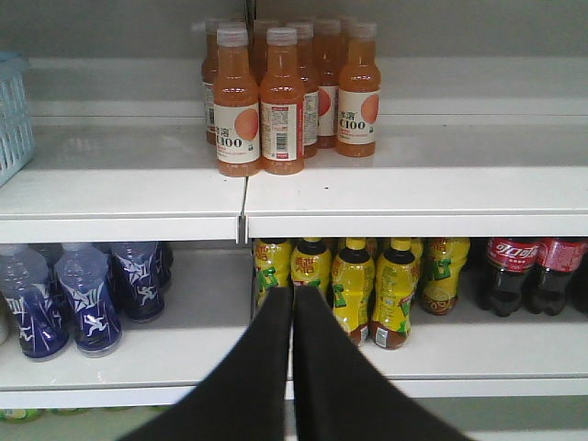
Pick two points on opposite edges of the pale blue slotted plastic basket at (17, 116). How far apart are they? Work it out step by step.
Real size: about 16.2 cm
Endpoints: (17, 53), (17, 171)
Size in pixels = 171 - 53 = 118 px
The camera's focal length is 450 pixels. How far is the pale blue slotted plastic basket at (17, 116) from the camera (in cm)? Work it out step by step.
Depth = focal length * real size / size in pixels = 450 * 16.2 / 118 = 61.8 cm
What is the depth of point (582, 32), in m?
0.804
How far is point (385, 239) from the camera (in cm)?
71.6
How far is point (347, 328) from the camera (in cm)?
73.6
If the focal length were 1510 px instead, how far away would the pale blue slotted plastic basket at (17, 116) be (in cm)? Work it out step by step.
Depth = focal length * real size / size in pixels = 1510 * 16.2 / 118 = 207.3 cm
